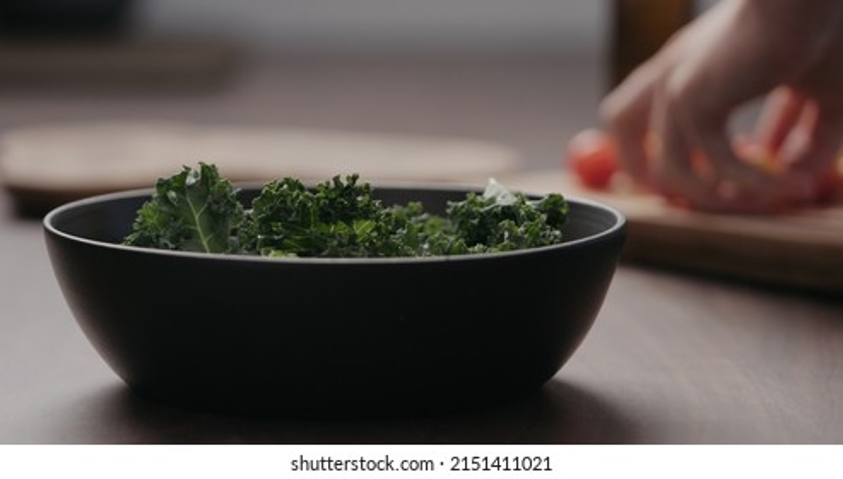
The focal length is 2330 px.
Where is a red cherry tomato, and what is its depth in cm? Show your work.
Pixel: (592, 158)
Edges: (583, 130), (602, 189)
Size in pixels = √((602 - 583)² + (189 - 130)²) = 62 px
Real size ≈ 3.2 cm
Depth = focal length × real size / size in pixels = 2330 × 3.2 / 62 = 120.3 cm
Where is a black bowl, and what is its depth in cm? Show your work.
Pixel: (332, 315)
Edges: (70, 305), (594, 315)
Size in pixels = √((594 - 70)² + (315 - 305)²) = 524 px
Real size ≈ 16.4 cm
Depth = focal length × real size / size in pixels = 2330 × 16.4 / 524 = 72.9 cm
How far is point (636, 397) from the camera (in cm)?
80.3
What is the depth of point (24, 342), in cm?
88.8
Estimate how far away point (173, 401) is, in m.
0.764
